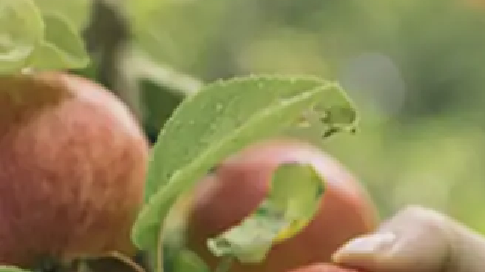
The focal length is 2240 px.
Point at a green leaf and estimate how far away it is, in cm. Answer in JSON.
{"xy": [229, 135], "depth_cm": 55.8}
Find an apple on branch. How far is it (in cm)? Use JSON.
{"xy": [252, 194], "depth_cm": 65.7}
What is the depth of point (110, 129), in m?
0.607
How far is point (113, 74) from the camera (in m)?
0.690
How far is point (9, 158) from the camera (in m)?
0.590
